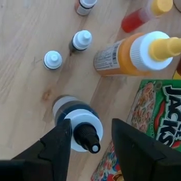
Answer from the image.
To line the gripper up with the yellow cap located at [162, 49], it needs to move 4 cm right.
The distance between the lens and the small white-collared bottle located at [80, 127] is 11 cm.
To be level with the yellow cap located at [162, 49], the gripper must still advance 1 cm.
